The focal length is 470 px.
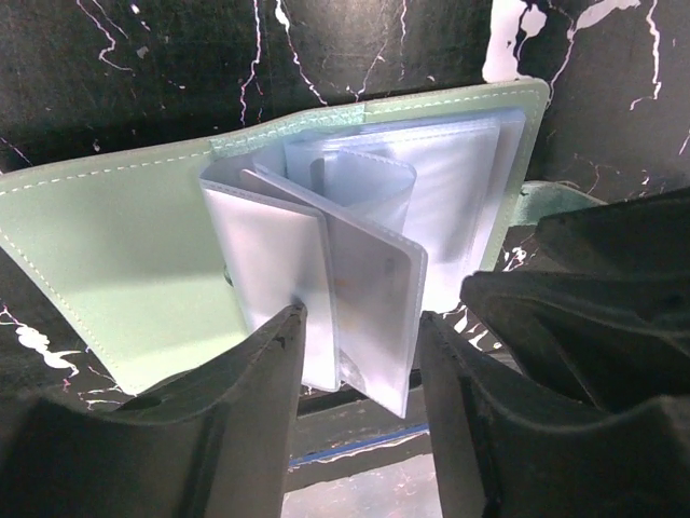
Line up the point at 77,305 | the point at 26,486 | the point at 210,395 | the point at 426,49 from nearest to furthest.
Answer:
the point at 26,486, the point at 210,395, the point at 426,49, the point at 77,305

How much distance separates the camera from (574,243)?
0.547ft

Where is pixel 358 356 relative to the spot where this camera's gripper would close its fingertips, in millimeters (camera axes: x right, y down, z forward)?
(0, 14, 7)

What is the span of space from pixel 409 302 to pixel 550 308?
0.038 metres

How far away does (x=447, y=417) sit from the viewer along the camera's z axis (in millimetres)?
95

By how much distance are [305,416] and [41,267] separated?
6.91 inches

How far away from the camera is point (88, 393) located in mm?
202

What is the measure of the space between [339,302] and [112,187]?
2.80 inches

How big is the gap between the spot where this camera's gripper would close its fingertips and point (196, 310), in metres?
0.062

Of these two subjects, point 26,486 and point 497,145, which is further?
point 497,145

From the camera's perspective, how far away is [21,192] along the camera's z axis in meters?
0.125

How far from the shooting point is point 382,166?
137 millimetres

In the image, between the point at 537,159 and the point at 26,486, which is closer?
the point at 26,486

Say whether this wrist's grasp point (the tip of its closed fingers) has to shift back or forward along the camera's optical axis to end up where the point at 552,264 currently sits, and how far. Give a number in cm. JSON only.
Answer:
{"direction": "forward", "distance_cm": 6.7}

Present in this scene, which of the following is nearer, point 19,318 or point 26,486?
point 26,486

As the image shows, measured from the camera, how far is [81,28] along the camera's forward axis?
10.2 cm

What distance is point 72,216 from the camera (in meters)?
0.133

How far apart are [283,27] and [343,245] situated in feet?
0.180

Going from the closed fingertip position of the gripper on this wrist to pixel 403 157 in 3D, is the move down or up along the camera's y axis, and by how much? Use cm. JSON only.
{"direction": "up", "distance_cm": 4.9}

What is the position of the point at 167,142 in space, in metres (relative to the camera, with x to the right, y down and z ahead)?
(-0.047, -0.031, 0.126)

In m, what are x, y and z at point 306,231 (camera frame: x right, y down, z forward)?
(-0.010, -0.007, 0.125)

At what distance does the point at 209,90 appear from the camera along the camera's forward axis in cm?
11.9

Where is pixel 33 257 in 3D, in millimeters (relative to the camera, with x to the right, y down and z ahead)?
(-90, 0, 139)

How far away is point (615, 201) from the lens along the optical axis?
0.631 feet

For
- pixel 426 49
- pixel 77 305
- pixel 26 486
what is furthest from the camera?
pixel 77 305

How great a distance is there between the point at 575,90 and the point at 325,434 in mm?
246

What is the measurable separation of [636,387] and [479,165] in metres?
0.077
